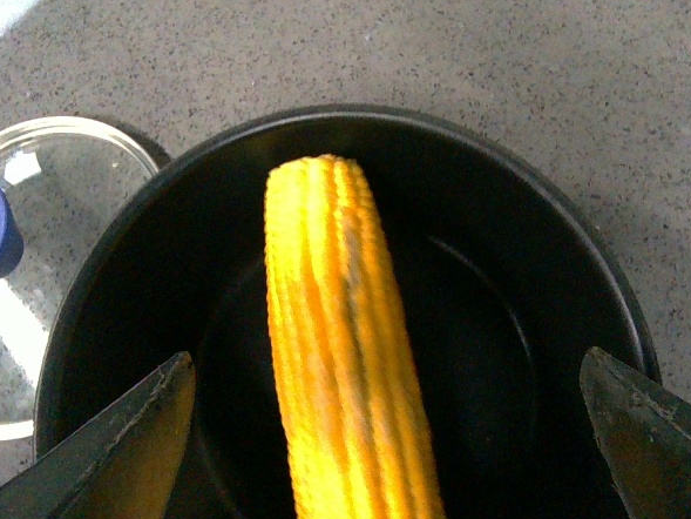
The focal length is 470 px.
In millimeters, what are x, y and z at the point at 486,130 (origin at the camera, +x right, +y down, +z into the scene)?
(65, -60, 216)

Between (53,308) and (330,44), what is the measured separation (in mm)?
188

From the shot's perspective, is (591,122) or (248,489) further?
(591,122)

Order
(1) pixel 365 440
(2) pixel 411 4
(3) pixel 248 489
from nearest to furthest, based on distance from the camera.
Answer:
(1) pixel 365 440 → (3) pixel 248 489 → (2) pixel 411 4

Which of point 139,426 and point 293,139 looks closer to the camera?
point 139,426

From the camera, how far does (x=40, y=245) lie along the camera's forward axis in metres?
0.23

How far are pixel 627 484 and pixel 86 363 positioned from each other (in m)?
0.14

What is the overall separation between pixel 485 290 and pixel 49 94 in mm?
252

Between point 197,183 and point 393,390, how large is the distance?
3.57 inches

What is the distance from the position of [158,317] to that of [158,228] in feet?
0.12

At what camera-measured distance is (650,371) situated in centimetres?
11.4

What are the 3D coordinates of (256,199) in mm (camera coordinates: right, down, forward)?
(-33, -22, 174)

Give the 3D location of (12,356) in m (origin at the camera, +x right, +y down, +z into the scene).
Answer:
(-0.155, 0.045, 0.216)

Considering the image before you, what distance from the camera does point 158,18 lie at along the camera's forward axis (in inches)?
10.24

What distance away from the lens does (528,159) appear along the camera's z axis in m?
0.21

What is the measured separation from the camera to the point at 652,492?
8.0cm

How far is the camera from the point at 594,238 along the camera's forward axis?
12.5 cm

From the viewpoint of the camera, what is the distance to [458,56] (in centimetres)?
22.9

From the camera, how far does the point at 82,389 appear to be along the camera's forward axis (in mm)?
141

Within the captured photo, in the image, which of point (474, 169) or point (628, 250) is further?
point (628, 250)

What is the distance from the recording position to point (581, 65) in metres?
0.22

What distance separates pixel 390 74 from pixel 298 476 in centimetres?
18.5

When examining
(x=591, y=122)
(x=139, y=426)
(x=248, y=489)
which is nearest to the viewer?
(x=139, y=426)
